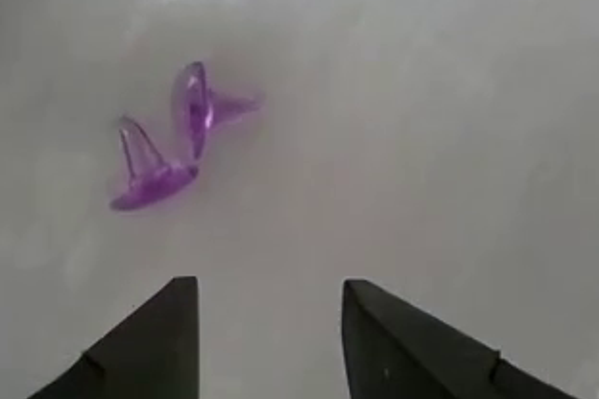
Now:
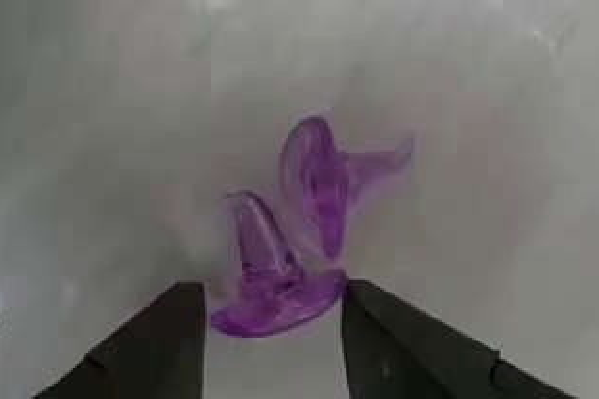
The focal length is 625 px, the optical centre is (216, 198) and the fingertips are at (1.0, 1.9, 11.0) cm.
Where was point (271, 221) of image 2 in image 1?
[145, 136]
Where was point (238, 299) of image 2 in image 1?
[127, 192]
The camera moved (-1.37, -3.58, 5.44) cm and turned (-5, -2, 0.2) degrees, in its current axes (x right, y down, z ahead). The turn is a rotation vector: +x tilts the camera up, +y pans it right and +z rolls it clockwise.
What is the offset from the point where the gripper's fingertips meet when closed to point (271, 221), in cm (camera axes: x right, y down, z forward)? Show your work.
In image 1: (145, 136)
Lens distortion: small
Corrected for the turn = (145, 136) rotated by (5, 2, -0.2) degrees = (166, 81)
Parallax in y = 81 - 221 = -140 px
Pixels from centre = 81 - 198 = -117 px
Depth = (focal length · move down - pixels from centre · move ahead) / parallax = (625 · (-3.58) - (-117) · 5.44) / (-140) = (-2237.5 - (-636.48)) / (-140) = -1601.02 / (-140) = 11.4 cm
Right of the camera = (x - centre x) · depth / focal length = (271 - 216) · 11.4 / 625 = 1.0 cm
Down from the camera = (y - centre y) · depth / focal length = (221 - 198) · 11.4 / 625 = 0.4 cm
Offset = (right, down, depth) - fingertips = (1.0, 0.4, 11.4) - (1.0, 1.9, 11.0) = (0.0, -1.5, 0.4) cm
Between the fingers? maybe
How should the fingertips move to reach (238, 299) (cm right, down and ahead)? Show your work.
In image 1: (127, 192)
Lens distortion: small
Corrected for the turn = (127, 192) rotated by (5, 2, -0.2) degrees = (149, 138)
Parallax in y = 138 - 299 = -161 px
Pixels from centre = 138 - 198 = -60 px
Depth = (focal length · move down - pixels from centre · move ahead) / parallax = (625 · (-3.58) - (-60) · 5.44) / (-161) = (-2237.5 - (-326.4)) / (-161) = -1911.1 / (-161) = 11.9 cm
Right of the camera = (x - centre x) · depth / focal length = (238 - 216) · 11.9 / 625 = 0.4 cm
Down from the camera = (y - centre y) · depth / focal length = (299 - 198) · 11.9 / 625 = 1.9 cm
Offset = (right, down, depth) - fingertips = (0.4, 1.9, 11.9) - (1.0, 1.9, 11.0) = (-0.6, 0.0, 0.9) cm
Between the fingers? maybe
